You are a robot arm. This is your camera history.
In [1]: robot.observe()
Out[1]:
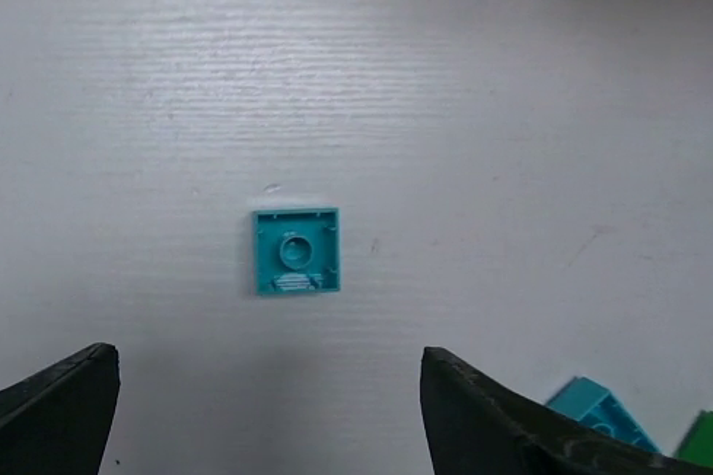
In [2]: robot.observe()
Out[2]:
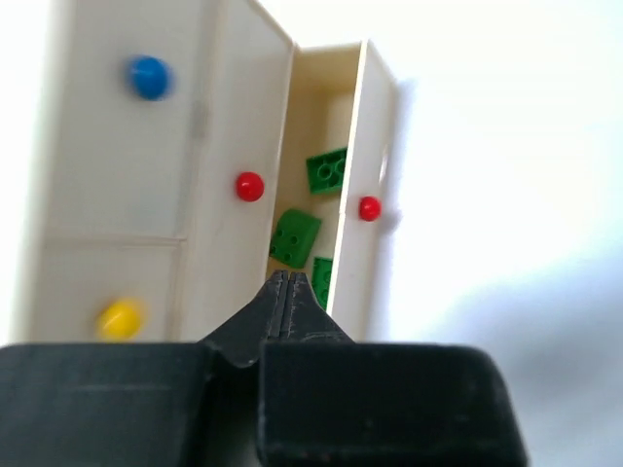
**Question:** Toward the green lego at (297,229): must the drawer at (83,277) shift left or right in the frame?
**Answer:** right

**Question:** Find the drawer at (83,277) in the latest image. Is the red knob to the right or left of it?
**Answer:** right

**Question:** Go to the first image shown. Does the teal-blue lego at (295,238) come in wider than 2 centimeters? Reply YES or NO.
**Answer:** YES.

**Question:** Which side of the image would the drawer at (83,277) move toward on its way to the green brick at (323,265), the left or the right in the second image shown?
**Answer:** right

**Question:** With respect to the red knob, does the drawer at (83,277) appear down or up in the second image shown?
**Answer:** down

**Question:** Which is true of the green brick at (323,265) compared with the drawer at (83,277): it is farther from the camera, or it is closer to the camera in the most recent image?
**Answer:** farther

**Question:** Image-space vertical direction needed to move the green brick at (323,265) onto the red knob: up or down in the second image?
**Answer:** up

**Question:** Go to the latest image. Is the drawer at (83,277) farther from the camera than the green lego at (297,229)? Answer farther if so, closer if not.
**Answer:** closer

